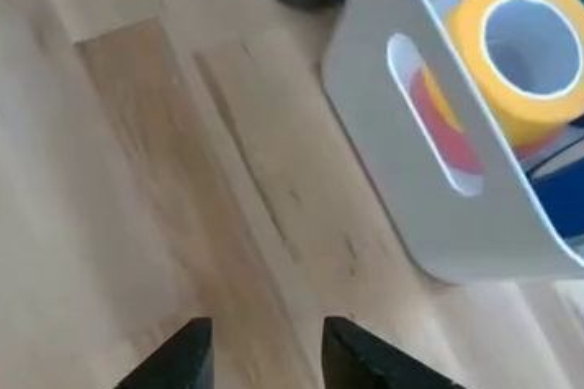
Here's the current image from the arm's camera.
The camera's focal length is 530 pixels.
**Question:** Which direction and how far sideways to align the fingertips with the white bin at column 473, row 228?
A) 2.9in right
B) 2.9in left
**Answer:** A)

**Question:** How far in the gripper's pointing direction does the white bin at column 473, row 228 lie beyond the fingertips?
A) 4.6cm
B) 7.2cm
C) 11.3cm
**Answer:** B)

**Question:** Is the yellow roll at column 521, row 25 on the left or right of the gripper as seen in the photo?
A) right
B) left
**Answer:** A)

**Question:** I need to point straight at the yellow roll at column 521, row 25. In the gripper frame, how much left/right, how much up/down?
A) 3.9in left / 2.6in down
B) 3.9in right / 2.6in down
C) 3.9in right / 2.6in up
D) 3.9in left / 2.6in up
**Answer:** C)

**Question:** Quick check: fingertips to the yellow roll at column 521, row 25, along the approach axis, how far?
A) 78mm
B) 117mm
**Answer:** B)

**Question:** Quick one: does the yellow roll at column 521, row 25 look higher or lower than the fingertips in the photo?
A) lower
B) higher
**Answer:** B)

